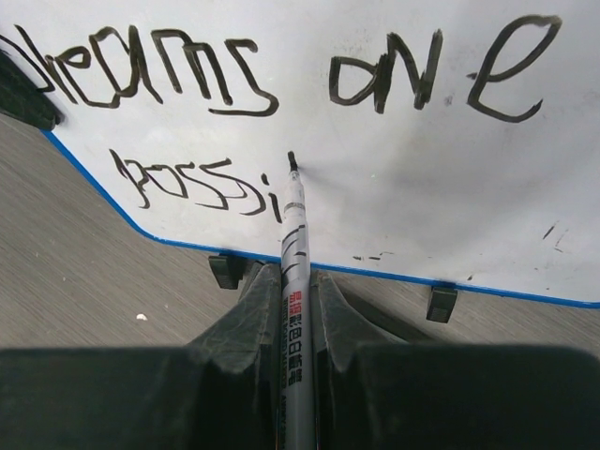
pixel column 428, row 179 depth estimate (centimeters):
16
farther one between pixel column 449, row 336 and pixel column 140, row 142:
pixel column 449, row 336
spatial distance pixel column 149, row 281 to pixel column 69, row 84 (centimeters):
19
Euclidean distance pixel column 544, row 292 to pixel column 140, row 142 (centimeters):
22
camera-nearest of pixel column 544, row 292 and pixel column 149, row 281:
pixel column 544, row 292
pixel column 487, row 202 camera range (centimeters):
16
